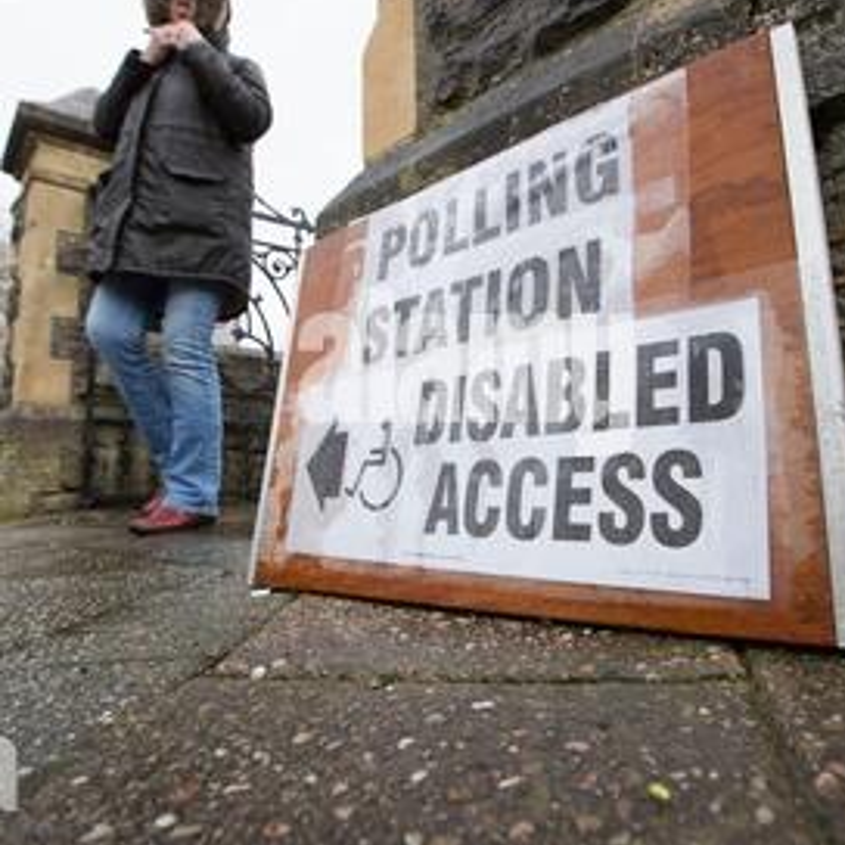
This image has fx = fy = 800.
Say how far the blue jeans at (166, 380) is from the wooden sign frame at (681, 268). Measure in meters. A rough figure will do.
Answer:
Close to 1.67 m.
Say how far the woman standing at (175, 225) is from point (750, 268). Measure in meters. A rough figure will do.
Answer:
Close to 1.59 m.
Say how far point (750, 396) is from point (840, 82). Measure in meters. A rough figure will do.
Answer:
Close to 0.50 m.
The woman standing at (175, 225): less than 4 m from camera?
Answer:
yep
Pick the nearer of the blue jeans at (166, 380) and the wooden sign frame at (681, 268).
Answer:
Looks like the wooden sign frame.
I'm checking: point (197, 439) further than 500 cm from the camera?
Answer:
nope
